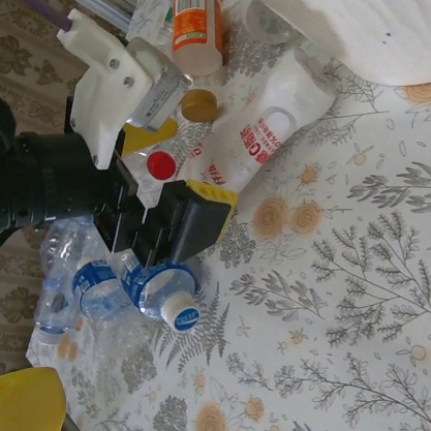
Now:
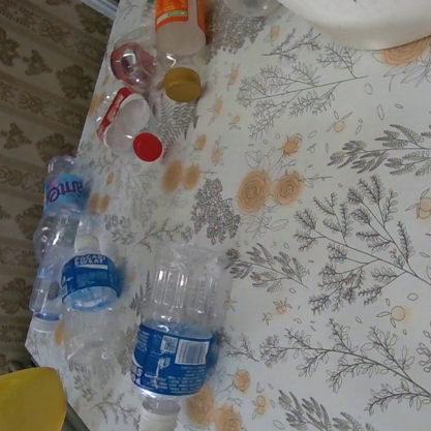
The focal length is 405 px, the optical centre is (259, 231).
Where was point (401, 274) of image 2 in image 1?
[422, 313]
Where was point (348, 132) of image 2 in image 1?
[369, 166]
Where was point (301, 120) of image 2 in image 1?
[320, 150]
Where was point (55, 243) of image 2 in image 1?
[62, 256]
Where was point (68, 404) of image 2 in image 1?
[70, 416]
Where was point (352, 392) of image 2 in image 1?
[370, 429]
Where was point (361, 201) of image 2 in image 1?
[381, 236]
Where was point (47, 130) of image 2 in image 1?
hidden
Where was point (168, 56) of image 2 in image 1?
[186, 76]
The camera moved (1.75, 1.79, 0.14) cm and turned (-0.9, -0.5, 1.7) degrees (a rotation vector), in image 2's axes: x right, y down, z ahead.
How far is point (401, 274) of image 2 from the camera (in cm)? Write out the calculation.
Same point in image 1: (422, 313)
Lens distortion: small
Corrected for the turn = (422, 313) rotated by (0.9, 0.5, -1.7) degrees = (428, 302)
Parallax in y = 302 - 274 = 28 px
Pixels from centre = 302 - 231 = 71 px
Depth = (focal length * move down - pixels from centre * move ahead) / parallax = (405 * 1.79 - 71 * 0.14) / 28 = (724.95 - 9.94) / 28 = 715.01 / 28 = 25.5 cm
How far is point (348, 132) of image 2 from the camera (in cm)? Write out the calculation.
Same point in image 1: (369, 166)
Lens distortion: small
Corrected for the turn = (369, 166) rotated by (0.9, 0.5, -1.7) degrees = (371, 156)
Parallax in y = 156 - 132 = 24 px
Pixels from centre = 156 - 231 = -75 px
Depth = (focal length * move down - pixels from centre * move ahead) / parallax = (405 * 1.79 - (-75) * 0.14) / 24 = (724.95 - (-10.5)) / 24 = 735.45 / 24 = 30.6 cm
